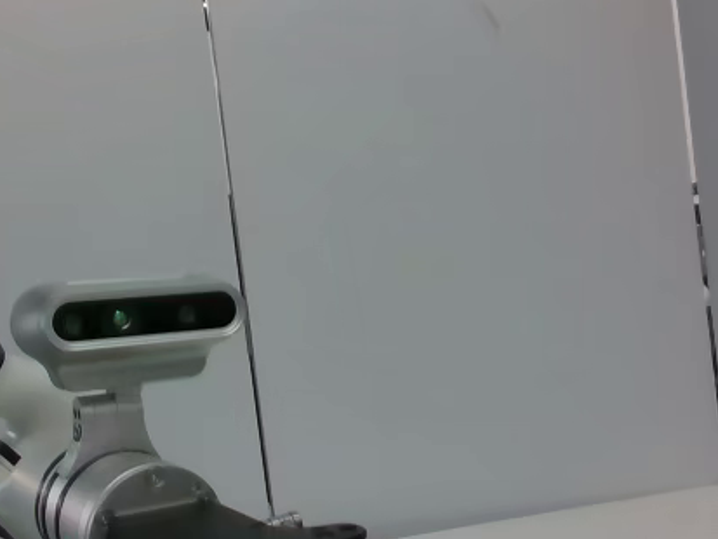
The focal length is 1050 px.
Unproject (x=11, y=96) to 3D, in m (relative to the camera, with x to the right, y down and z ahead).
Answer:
(-0.282, -0.140, 0.848)

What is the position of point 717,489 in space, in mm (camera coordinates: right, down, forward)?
(319, 197, 962)

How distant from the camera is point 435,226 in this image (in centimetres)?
91.0

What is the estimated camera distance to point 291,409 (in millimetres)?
894

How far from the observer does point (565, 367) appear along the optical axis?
3.063ft

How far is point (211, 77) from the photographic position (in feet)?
2.87

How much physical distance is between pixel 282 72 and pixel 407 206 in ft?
0.51

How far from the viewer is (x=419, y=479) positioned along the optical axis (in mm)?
915

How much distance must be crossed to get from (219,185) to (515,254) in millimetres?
262

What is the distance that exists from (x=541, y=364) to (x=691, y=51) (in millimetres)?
296

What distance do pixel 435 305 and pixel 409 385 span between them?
0.07 meters

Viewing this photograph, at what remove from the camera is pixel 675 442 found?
3.121ft

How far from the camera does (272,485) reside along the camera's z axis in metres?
0.89

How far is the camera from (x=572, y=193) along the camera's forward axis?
0.93 metres

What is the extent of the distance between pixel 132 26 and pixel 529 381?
1.481ft

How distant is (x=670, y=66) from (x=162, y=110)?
1.438ft

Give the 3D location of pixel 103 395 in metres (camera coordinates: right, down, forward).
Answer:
(-0.107, 0.053, 0.433)

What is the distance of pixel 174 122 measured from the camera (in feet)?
2.86
